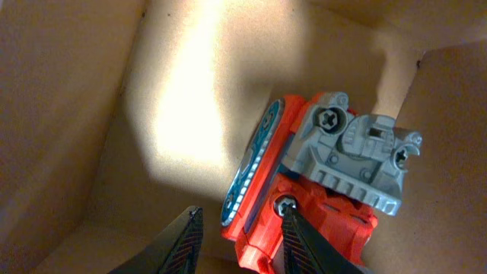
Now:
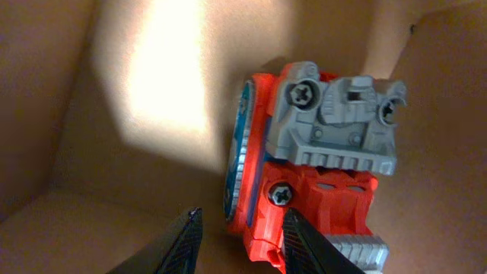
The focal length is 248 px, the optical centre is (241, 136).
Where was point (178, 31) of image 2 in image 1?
[200, 77]
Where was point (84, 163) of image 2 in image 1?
[115, 198]
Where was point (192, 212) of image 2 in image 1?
on the gripper
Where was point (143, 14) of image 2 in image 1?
[169, 65]
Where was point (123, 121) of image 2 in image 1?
[151, 159]
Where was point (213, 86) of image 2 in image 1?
[232, 125]
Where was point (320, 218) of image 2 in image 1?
hidden
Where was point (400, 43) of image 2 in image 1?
[408, 78]
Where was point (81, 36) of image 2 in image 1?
[117, 87]
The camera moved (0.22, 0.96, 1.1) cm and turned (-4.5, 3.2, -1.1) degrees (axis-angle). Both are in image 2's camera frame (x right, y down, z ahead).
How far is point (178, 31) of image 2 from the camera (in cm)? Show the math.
Match in image 1: (200, 77)
Lens distortion: small
Corrected for the turn = (200, 77) rotated by (4.5, -3.2, 1.1) degrees = (186, 54)
Parallax in y = 54 - 31 = 23 px
Pixels from centre = 54 - 136 = -82 px
Depth = (focal length × move down - pixels from centre × move ahead) / parallax = (248 × 0.96 - (-82) × 1.1) / 23 = (238.08 - (-90.2)) / 23 = 328.28 / 23 = 14.3 cm
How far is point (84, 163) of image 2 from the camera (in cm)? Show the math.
Match in image 1: (115, 198)
Lens distortion: small
Corrected for the turn = (115, 198) rotated by (4.5, -3.2, 1.1) degrees = (98, 177)
Parallax in x = 98 - 84 = 14 px
Pixels from centre = 98 - 241 = -143 px
Depth = (focal length × move right - pixels from centre × move ahead) / parallax = (248 × 0.22 - (-143) × 1.1) / 14 = (54.56 - (-157.3)) / 14 = 211.86 / 14 = 15.1 cm
